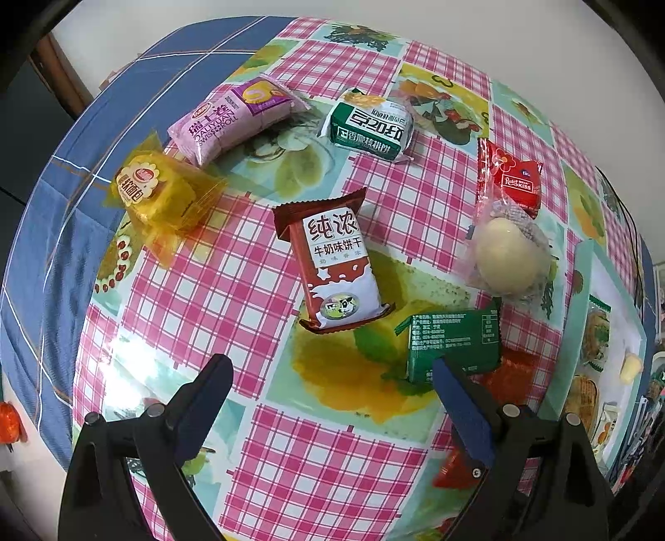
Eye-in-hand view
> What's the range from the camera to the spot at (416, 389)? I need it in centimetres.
The camera is 15.5 centimetres from the spot at (416, 389).
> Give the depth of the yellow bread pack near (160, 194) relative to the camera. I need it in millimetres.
I'd say 126 millimetres.
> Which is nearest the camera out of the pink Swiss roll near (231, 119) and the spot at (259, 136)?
The pink Swiss roll near (231, 119) is nearer.
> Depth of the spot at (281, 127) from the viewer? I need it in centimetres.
It's roughly 18.3 centimetres from the lens.
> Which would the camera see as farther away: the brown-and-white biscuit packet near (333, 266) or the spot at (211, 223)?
The spot at (211, 223) is deeper.
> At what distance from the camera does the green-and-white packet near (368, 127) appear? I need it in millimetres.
It's 159 millimetres away.
